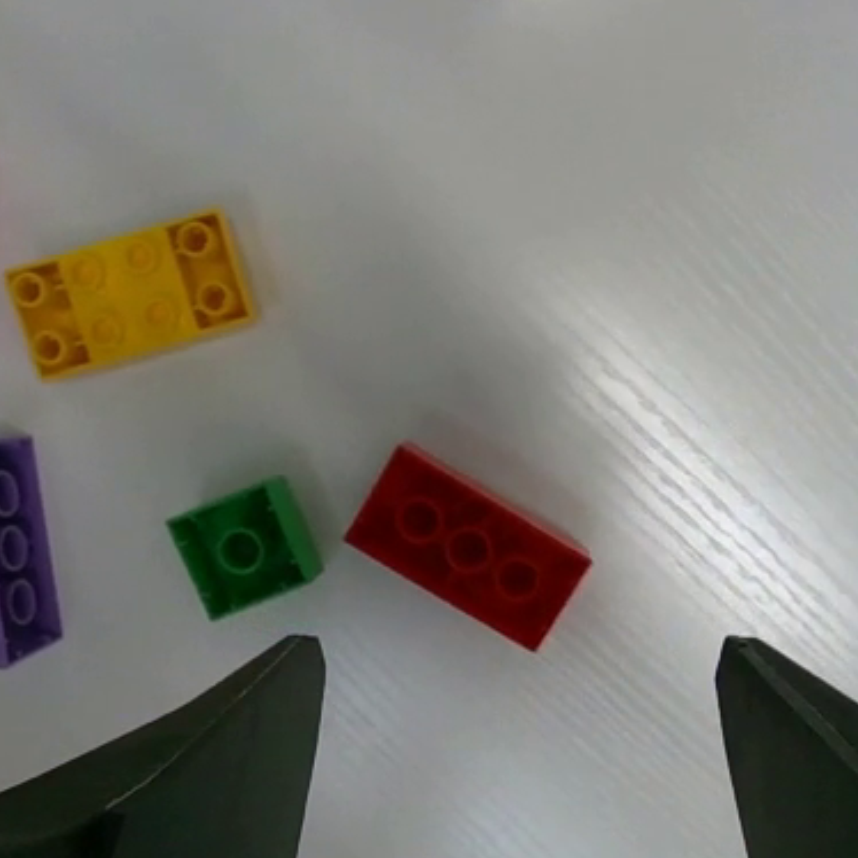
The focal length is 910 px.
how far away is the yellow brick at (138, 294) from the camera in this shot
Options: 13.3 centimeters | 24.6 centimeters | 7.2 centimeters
24.6 centimeters

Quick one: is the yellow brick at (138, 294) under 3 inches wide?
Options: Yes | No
Yes

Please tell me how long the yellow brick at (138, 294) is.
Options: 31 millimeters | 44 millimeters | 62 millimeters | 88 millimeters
62 millimeters

